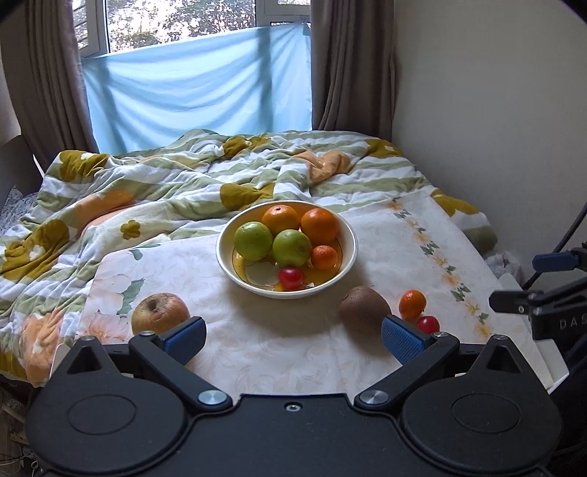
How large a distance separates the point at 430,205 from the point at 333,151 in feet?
2.071

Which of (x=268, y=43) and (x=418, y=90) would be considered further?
(x=268, y=43)

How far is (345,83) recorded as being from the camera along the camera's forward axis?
3.984 ft

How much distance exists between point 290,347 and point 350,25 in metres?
1.445

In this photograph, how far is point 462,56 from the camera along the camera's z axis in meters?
0.672

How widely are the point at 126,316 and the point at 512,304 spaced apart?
42.8 centimetres

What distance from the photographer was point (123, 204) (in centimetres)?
81.1

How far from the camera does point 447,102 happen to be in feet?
2.839

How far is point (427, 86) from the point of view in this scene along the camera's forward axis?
945mm

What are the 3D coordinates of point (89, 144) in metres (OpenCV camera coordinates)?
(-1.118, -0.612, 1.100)

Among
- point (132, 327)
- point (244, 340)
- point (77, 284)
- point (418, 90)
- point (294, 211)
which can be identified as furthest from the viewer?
point (418, 90)

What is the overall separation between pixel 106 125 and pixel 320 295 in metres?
1.629

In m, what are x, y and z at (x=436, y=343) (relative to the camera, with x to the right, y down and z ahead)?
(0.052, 0.032, 0.087)

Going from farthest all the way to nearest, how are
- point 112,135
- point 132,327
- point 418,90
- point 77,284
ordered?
1. point 112,135
2. point 418,90
3. point 77,284
4. point 132,327

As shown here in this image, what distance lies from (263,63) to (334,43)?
1.324 ft

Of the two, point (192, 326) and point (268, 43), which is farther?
point (268, 43)

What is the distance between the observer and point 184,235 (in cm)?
73.1

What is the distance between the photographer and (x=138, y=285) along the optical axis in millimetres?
366

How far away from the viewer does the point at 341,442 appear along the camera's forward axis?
4.6cm

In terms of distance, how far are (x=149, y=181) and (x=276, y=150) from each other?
0.519m

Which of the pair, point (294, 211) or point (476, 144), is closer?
point (294, 211)

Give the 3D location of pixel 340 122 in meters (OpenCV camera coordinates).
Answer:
(0.263, -0.748, 1.387)

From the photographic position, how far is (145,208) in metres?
0.754
